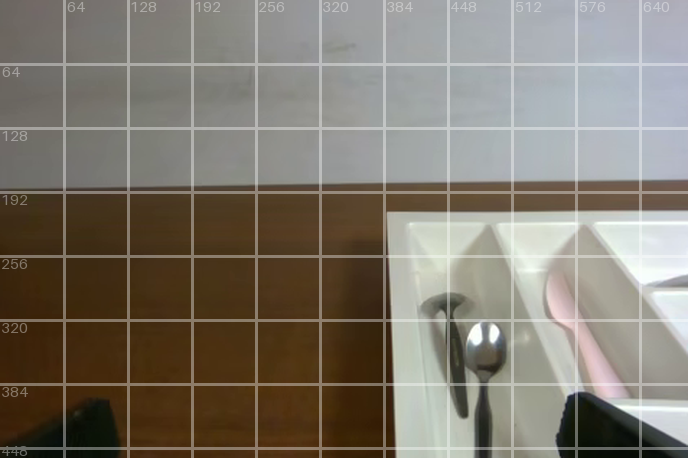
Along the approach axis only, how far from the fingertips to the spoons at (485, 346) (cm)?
19.3
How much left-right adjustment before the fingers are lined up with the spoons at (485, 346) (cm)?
right: 9.9
